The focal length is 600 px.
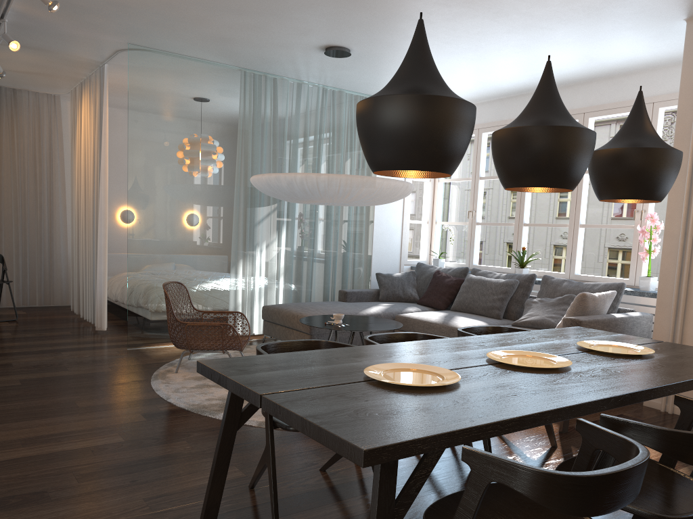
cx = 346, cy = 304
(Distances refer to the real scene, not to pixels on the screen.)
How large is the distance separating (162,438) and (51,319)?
4.59 meters

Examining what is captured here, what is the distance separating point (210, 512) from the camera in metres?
2.42

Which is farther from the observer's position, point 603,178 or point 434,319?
point 434,319

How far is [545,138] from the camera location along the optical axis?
228 cm

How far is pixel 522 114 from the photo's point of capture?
7.94 ft

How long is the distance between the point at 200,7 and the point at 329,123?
2.44 meters

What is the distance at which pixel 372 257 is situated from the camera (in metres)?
7.22

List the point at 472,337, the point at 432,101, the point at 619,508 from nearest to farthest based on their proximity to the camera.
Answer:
the point at 619,508, the point at 432,101, the point at 472,337

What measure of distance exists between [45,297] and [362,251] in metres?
4.29

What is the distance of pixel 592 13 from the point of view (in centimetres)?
415

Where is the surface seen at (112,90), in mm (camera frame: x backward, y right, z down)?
(-7293, -2858, -2614)

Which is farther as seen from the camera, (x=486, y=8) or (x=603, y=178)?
(x=486, y=8)

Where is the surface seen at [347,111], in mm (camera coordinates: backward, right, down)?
(-6760, 11, -2179)

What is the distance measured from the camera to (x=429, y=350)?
2.75m

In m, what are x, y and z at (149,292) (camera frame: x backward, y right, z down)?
(-5.73, -1.88, -0.11)

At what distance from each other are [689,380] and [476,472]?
1.36 m

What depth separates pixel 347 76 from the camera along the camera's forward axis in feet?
20.1

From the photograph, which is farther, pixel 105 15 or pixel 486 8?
pixel 105 15

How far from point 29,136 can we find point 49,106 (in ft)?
1.52

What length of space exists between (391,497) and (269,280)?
16.4 ft

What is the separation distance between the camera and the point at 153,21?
15.5 ft

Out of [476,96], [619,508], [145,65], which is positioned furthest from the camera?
[476,96]

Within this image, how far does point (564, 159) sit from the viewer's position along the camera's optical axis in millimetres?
2298
